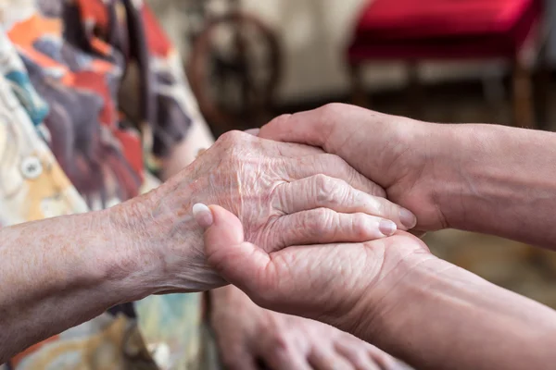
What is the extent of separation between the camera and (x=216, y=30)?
3521mm

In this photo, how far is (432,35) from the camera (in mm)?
2539

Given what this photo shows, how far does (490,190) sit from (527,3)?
208 cm

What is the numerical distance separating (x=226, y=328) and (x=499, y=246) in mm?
1640

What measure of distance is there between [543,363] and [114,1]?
83cm

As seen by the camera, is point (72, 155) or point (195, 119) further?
point (195, 119)

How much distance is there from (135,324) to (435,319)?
0.44 m

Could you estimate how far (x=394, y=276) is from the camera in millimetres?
665

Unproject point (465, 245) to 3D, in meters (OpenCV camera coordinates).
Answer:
(0.69, 0.22, 2.37)

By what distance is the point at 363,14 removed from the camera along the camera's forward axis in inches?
105

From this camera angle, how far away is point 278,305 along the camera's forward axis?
2.19ft

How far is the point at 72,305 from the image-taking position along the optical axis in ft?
2.30

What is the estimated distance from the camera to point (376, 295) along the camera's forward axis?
2.13 feet

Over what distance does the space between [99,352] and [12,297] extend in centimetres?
21

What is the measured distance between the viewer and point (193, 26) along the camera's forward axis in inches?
136

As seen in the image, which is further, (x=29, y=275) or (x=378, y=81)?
(x=378, y=81)

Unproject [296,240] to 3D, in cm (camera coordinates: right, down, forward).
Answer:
(2, 6, 74)

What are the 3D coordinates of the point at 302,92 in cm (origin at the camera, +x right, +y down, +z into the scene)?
(14, -54, 374)

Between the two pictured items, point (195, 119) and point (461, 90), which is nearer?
point (195, 119)

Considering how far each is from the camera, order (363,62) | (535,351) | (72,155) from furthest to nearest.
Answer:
(363,62)
(72,155)
(535,351)

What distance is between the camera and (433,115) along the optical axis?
3469 mm

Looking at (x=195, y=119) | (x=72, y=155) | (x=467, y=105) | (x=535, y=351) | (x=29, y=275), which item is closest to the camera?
(x=535, y=351)

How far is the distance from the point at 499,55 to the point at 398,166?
1874mm
